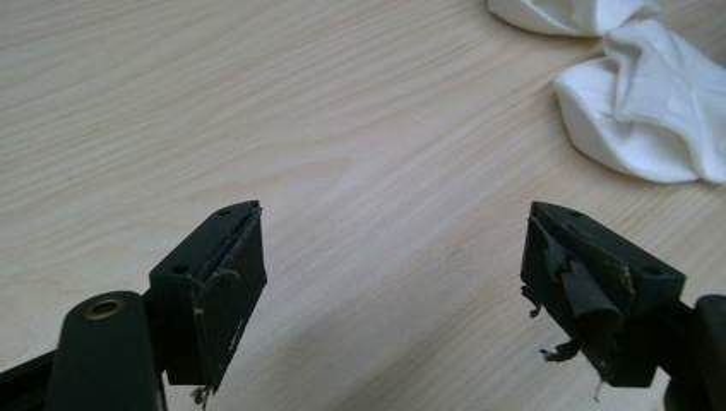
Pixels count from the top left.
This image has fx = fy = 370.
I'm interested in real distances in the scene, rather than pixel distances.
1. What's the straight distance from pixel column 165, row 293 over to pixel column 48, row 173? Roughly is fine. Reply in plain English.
Straight-line distance, pixel column 165, row 293 to pixel column 48, row 173: 135 millimeters.
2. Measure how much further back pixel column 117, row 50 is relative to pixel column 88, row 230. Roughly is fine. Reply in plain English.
The range offset of pixel column 117, row 50 beyond pixel column 88, row 230 is 57 millimeters.
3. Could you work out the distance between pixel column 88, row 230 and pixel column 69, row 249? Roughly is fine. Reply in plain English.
As the crow flies, pixel column 88, row 230 to pixel column 69, row 249 is 9 millimeters.
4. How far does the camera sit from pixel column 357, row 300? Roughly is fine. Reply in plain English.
Pixel column 357, row 300 has a depth from the camera of 129 millimeters.
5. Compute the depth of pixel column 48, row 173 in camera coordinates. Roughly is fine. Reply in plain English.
Pixel column 48, row 173 is at a depth of 154 millimeters.
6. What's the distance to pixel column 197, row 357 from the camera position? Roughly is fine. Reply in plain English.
The camera sees pixel column 197, row 357 at a depth of 66 millimeters.
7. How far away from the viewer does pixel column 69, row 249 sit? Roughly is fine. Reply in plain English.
The distance between the lens and pixel column 69, row 249 is 136 millimeters.
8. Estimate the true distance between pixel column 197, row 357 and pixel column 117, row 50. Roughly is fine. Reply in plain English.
Measured point to point, pixel column 197, row 357 and pixel column 117, row 50 are 200 millimeters apart.
